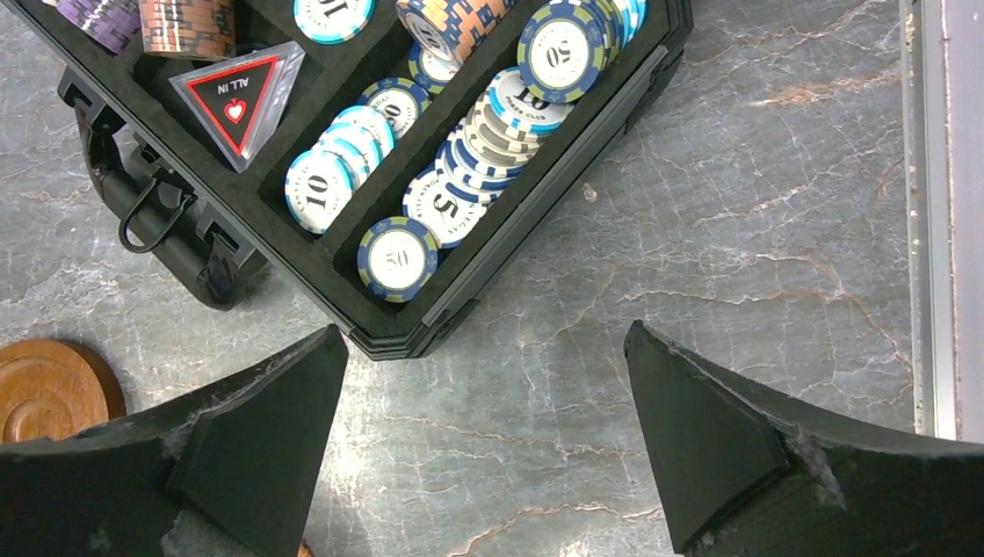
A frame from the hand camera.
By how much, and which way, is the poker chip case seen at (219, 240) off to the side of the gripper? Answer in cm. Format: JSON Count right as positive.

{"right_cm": -13.0}

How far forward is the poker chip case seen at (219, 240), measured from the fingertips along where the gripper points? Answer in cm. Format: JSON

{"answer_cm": 8.7}

